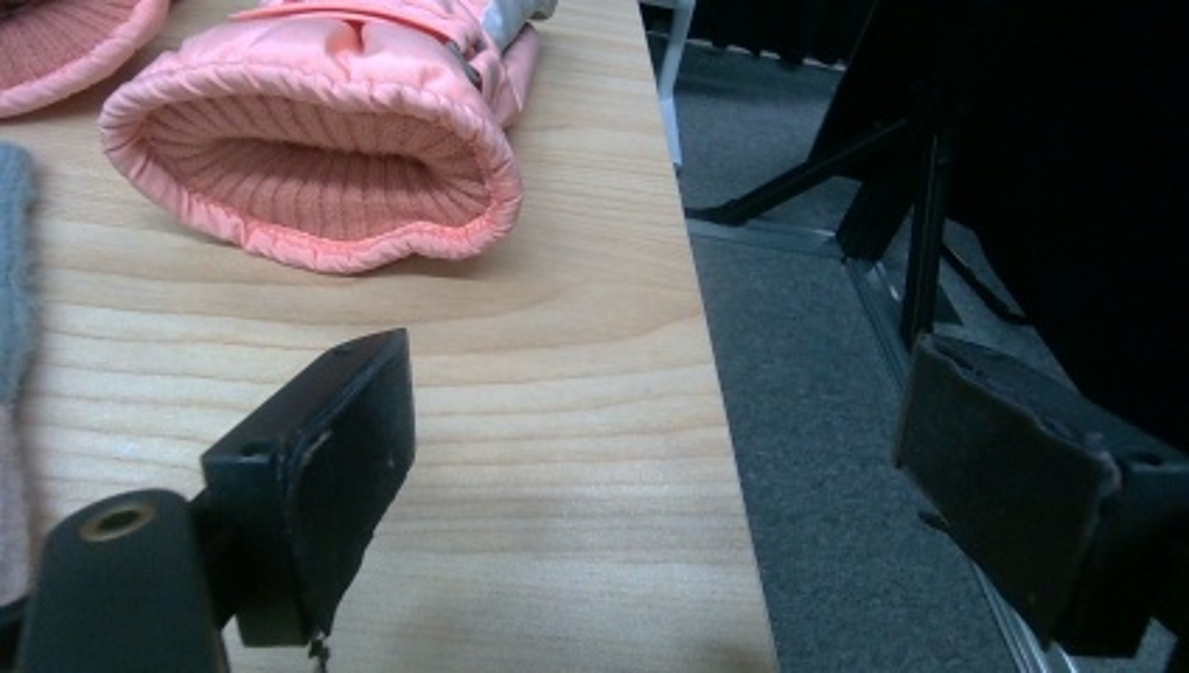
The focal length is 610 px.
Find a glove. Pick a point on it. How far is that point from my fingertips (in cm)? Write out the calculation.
Where the fingertips would meet: at (641, 371), depth ≈ 11.2 cm
Glove: at (307, 133), depth ≈ 14.5 cm
Forward = object depth − fingertip depth = 14.5 − 11.2 = 3.3 cm
Right of the fingertips ≈ -7.7 cm
Down from the fingertips ≈ -5.5 cm
Straight-line distance = √(forward² + right² + down²) = √(3.3² + (-7.7)² + (-5.5)²) = 10.0 cm
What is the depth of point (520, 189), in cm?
15.7
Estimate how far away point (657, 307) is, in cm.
18.0
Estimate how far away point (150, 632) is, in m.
0.05
